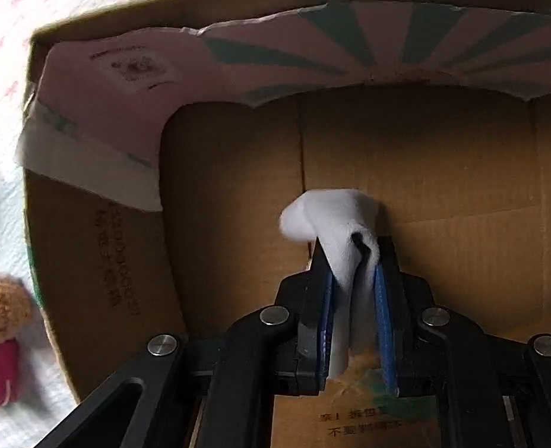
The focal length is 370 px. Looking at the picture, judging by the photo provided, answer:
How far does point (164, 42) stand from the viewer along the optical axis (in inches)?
3.94

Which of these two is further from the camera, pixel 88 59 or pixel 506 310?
pixel 506 310

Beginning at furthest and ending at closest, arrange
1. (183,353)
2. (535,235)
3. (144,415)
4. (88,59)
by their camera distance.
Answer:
(535,235)
(88,59)
(183,353)
(144,415)

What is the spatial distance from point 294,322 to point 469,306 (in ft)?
0.353

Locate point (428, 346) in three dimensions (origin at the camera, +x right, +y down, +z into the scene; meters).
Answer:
(0.033, 0.029, 0.075)

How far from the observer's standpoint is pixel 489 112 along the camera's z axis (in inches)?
5.57

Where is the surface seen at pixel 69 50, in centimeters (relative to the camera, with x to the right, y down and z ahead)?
(-7.0, -5.0, 9.5)

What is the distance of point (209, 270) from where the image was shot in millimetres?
169

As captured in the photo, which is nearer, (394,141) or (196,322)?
(394,141)

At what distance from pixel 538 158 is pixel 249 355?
0.157 metres

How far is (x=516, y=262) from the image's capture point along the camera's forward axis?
14.6 cm

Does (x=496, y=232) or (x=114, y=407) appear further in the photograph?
(x=496, y=232)

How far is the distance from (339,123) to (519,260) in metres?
0.108

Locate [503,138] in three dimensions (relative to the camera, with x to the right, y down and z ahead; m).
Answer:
(0.104, -0.037, 0.142)

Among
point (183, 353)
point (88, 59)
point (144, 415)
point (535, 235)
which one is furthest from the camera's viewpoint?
point (535, 235)

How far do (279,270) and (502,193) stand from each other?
0.107 meters

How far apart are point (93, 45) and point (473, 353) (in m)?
0.133

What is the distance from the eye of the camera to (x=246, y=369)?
70 millimetres

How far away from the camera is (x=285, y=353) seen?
80 mm

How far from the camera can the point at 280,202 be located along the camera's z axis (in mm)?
159

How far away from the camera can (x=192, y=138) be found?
0.536ft

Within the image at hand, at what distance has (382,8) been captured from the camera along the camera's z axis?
0.274 ft

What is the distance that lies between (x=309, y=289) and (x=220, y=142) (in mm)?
91
